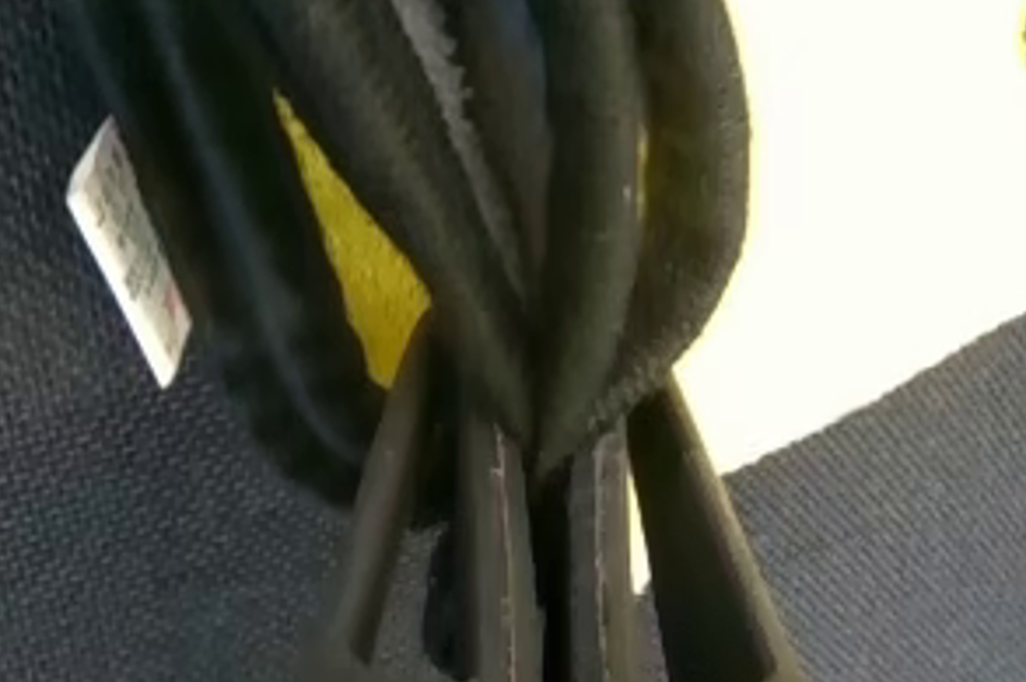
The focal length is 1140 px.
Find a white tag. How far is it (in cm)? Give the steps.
Position in the image: (124, 250)
Edges: (84, 147), (174, 379)
Size in pixels = √((174 − 84)² + (379 − 147)²) = 249 px
Actual size ≈ 2.7 cm
Distance from the camera = focal length × actual size / size in pixels = 1140 × 2.7 / 249 = 12.4 cm
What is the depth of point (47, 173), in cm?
11.5
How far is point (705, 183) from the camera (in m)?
0.112
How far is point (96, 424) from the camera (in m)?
0.126
